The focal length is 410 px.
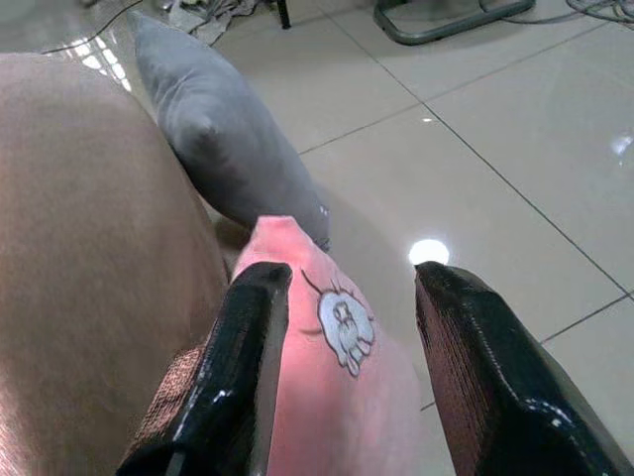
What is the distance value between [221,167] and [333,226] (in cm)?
33.5

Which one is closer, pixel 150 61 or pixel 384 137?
pixel 150 61

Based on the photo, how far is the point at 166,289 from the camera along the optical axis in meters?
0.308

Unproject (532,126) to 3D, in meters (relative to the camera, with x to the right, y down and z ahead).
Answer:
(0.435, -0.230, 0.821)

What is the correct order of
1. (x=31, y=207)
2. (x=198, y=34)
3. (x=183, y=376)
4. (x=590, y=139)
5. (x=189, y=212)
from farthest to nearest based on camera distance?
(x=198, y=34)
(x=590, y=139)
(x=189, y=212)
(x=31, y=207)
(x=183, y=376)

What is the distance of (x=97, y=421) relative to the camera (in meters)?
0.235

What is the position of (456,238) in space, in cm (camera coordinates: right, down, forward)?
(24.0, -0.1, 70.9)

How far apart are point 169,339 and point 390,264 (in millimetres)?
468

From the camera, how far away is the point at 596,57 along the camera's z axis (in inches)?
34.94

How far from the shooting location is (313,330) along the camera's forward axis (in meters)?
0.300

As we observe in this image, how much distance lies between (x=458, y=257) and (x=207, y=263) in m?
0.461

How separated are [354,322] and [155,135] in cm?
28.8

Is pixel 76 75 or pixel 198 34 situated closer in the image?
pixel 76 75

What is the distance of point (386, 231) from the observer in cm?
73.4

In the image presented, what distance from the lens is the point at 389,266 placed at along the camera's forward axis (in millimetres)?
694

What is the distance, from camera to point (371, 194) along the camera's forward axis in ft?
2.569

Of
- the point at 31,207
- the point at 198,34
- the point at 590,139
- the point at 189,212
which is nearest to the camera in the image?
the point at 31,207

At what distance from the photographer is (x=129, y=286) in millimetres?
292

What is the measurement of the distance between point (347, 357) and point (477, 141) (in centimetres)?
65.0

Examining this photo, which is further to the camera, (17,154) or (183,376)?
(17,154)

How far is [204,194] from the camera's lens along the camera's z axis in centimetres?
51.6

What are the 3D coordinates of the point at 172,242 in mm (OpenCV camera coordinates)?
(-122, 3, 339)

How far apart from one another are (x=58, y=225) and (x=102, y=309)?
81 mm
